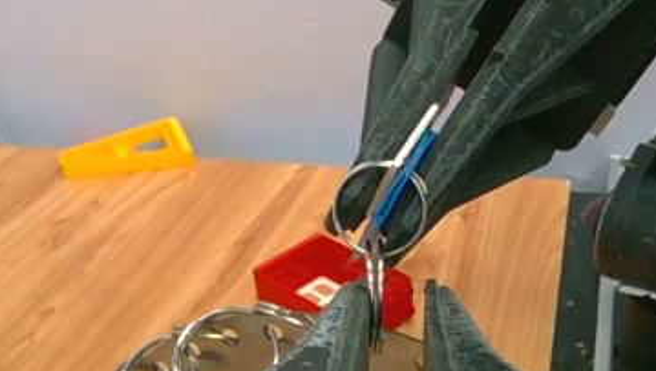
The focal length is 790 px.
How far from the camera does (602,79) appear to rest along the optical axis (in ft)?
0.640

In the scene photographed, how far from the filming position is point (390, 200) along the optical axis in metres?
0.151

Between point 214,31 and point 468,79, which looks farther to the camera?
point 214,31

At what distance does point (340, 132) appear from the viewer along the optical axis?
823 mm

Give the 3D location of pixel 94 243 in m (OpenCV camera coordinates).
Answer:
(-0.195, 0.050, 0.686)

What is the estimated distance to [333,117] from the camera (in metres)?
0.819

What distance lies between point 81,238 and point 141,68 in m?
0.239

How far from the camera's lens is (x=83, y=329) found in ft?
1.900

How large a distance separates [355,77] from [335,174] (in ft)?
0.338

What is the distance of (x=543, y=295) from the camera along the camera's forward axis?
560mm

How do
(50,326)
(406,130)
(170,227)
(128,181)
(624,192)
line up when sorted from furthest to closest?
(128,181) → (170,227) → (50,326) → (624,192) → (406,130)

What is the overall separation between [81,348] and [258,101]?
357 millimetres

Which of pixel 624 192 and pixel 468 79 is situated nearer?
pixel 468 79

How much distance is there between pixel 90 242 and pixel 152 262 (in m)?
0.072

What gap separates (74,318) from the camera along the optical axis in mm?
590

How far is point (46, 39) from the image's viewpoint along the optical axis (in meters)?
0.888

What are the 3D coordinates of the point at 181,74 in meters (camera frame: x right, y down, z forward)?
(-0.151, -0.117, 0.853)

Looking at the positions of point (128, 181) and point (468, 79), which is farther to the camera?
point (128, 181)

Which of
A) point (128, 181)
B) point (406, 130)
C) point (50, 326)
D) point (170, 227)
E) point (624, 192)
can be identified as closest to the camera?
point (406, 130)

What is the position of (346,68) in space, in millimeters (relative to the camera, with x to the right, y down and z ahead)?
(20, -116, 789)

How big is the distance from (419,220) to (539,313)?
1.379 ft

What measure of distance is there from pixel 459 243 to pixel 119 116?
449 millimetres

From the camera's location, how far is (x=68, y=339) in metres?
0.569
